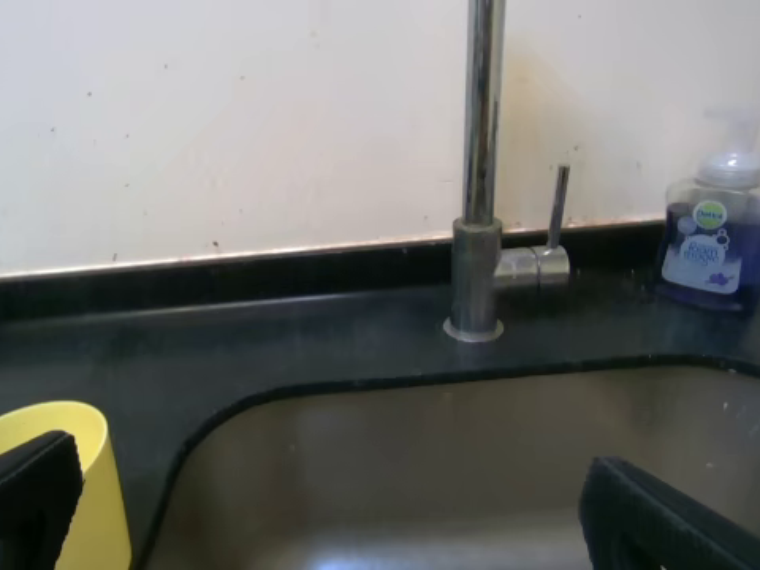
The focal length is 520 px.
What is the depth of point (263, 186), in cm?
47.9
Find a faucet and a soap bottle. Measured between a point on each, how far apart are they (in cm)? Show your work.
Faucet: at (493, 268), depth ≈ 39.5 cm
Soap bottle: at (724, 208), depth ≈ 40.4 cm
Gap in the image plane ≈ 19.1 cm
Depth gap = 40.4 − 39.5 = 0.9 cm
Total distance = √(gap in the image plane² + depth gap²) = √(19.1² + 0.9²) = 19.1 cm
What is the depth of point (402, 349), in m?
0.417
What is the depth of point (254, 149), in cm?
46.5
